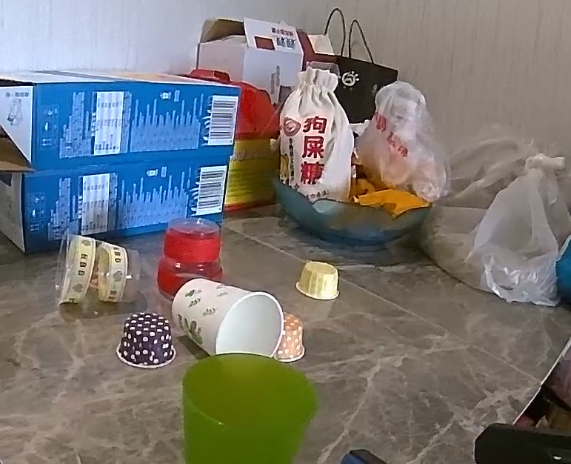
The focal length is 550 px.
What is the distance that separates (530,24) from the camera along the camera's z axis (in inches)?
38.59

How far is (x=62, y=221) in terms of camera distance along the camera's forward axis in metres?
0.627

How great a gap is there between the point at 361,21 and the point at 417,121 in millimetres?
576

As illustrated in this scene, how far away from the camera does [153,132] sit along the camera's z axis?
683 millimetres

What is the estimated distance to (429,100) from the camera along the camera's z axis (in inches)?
45.90

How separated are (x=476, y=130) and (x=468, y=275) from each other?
0.281 m

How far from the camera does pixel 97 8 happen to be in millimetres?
842

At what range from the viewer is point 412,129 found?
760mm

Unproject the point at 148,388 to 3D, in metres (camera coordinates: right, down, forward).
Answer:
(-0.105, 0.120, 0.407)

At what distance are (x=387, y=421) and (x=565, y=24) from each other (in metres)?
0.896

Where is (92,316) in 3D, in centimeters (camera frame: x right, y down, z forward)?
(-18.2, 7.8, 49.5)

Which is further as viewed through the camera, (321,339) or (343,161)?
(343,161)

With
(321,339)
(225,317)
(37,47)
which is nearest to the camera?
(225,317)

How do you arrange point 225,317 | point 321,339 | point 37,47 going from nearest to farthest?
point 225,317, point 321,339, point 37,47

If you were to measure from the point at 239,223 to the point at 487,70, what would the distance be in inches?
25.18

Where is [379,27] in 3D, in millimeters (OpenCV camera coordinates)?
(230, -471, 1204)

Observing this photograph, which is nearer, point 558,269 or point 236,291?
point 236,291

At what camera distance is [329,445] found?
380 millimetres

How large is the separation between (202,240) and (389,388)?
230 millimetres

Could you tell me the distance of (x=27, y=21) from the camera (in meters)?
0.754

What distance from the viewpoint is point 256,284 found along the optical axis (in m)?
0.628

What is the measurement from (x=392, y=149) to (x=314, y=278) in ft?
0.884

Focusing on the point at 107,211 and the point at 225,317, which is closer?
the point at 225,317
